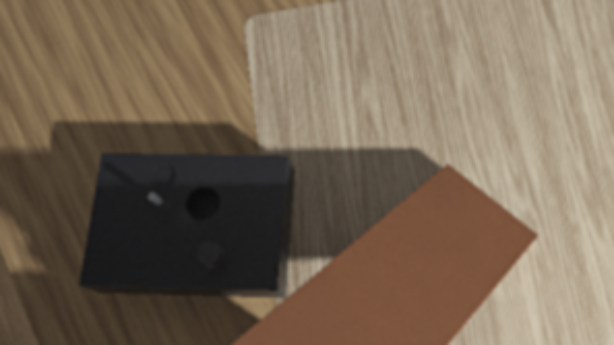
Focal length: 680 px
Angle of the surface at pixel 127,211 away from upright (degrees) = 90
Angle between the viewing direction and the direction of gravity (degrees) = 20
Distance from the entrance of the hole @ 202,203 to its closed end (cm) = 2.3
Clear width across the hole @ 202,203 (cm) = 2.6
